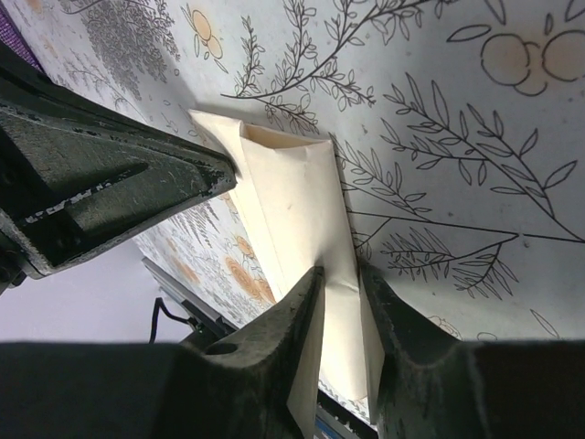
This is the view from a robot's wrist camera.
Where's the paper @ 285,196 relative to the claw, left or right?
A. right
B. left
B. left
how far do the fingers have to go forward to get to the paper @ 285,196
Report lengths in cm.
1.4 cm
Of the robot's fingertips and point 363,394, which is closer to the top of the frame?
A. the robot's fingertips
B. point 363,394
A. the robot's fingertips
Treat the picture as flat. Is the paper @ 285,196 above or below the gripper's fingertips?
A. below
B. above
B. above
